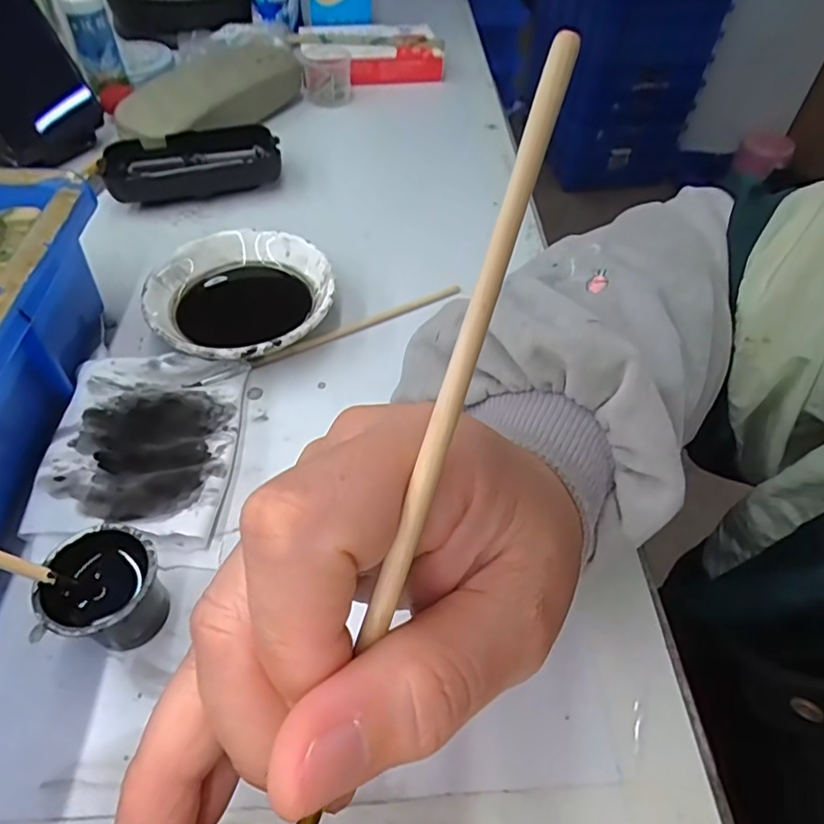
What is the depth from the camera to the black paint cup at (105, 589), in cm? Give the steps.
Opposite edges: (31, 593), (169, 593)
True span across the line of sight ~ 4.8 cm
Span in the image = 169 - 31 = 138 px
Focal length ~ 580 px
Distance from the camera = focal length * true span / span in the image = 580 * 4.8 / 138 = 20.2 cm
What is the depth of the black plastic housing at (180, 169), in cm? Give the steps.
Opposite edges: (100, 175), (281, 155)
True span across the line of sight ~ 12.2 cm
Span in the image = sqrt((281 - 100)**2 + (175 - 155)**2) = 182 px
Distance from the camera = focal length * true span / span in the image = 580 * 12.2 / 182 = 38.9 cm
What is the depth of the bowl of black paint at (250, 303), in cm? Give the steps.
Opposite edges: (140, 294), (334, 294)
True span across the line of sight ~ 10.2 cm
Span in the image = 334 - 140 = 194 px
Distance from the camera = focal length * true span / span in the image = 580 * 10.2 / 194 = 30.5 cm
